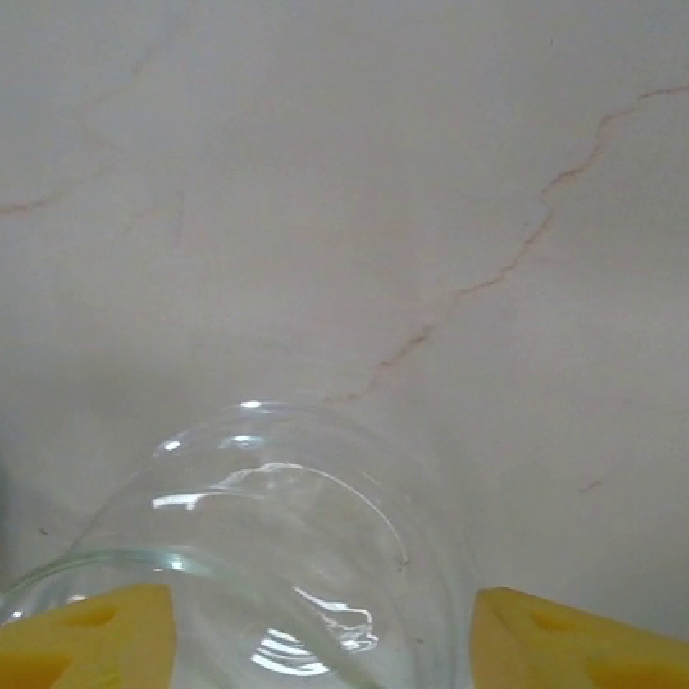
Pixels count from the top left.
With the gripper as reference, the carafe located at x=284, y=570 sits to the left.
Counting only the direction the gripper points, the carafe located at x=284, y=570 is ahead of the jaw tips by 7.8 centimetres.
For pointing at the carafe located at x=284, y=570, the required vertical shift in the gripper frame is down.
